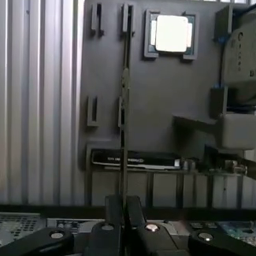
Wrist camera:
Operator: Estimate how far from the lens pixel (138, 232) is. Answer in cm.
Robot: Measured from the camera, pixel (138, 232) is 11.1 cm away.
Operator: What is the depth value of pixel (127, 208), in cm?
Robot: From the viewpoint of this photo, pixel (127, 208) is 13.7 cm away.
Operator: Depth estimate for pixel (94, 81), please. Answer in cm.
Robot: From the viewpoint of this photo, pixel (94, 81) is 37.6 cm away.
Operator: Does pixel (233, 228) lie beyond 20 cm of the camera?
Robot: Yes
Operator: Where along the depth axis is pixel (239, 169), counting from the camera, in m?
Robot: Seen from the camera, pixel (239, 169) lies at a depth of 0.329 m.
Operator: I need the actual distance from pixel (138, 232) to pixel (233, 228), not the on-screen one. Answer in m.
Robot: Pixel (138, 232) and pixel (233, 228) sit about 0.309 m from each other.
